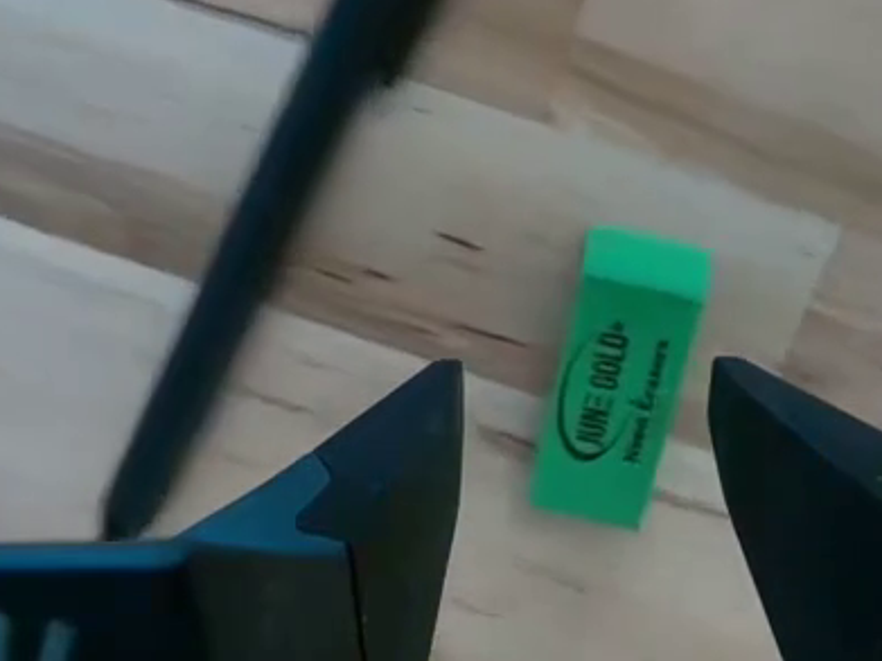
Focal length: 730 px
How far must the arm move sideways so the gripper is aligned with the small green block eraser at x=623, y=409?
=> Just about 0.005 m to the right.
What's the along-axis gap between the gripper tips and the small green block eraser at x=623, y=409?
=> I'd say 0.006 m.
